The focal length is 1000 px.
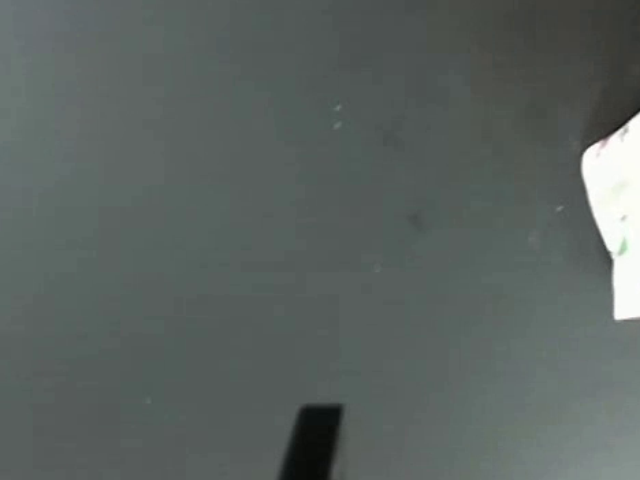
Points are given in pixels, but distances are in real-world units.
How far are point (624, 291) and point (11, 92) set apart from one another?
0.758 ft

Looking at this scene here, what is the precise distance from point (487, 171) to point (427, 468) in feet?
0.634

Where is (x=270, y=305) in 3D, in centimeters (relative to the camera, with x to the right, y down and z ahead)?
(-2.0, 2.8, 42.3)

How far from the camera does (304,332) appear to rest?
43.4cm

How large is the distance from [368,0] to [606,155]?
9.8 cm

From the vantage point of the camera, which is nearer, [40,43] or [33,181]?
[40,43]

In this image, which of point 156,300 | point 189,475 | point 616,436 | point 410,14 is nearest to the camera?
point 410,14

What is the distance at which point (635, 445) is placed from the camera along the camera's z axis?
18.65 inches

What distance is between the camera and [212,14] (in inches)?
13.09

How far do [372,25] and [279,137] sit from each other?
0.056 metres

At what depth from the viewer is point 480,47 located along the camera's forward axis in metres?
0.331

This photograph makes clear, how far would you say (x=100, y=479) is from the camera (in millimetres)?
522

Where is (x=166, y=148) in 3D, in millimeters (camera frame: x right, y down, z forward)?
(-54, -32, 371)

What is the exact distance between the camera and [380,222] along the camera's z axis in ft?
1.266

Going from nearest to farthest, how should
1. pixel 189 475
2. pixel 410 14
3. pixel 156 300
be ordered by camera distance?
1. pixel 410 14
2. pixel 156 300
3. pixel 189 475

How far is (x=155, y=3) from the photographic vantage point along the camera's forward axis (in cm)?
33.2

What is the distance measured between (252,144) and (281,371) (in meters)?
0.126

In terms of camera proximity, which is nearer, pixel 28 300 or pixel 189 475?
pixel 28 300

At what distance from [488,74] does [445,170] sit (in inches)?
1.70

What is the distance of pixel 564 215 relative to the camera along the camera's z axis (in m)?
0.376

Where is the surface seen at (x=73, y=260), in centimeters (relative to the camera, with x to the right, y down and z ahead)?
(-9.7, 0.9, 41.4)

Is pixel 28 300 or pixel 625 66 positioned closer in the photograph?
pixel 625 66

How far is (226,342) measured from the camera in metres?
0.442
